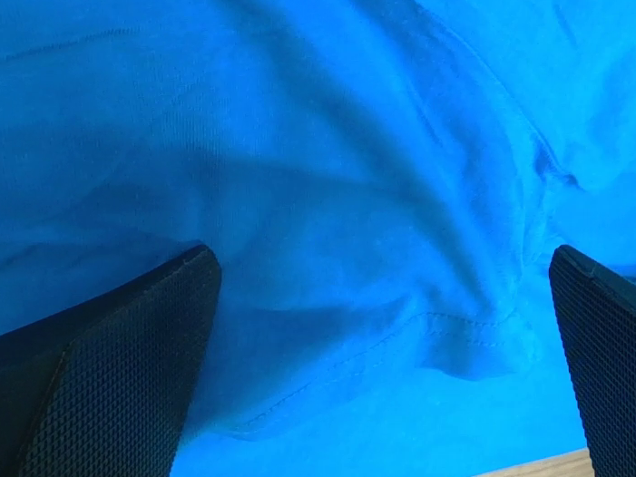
[INFO] the blue cloth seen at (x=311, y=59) separation from fingertips: 5.3cm
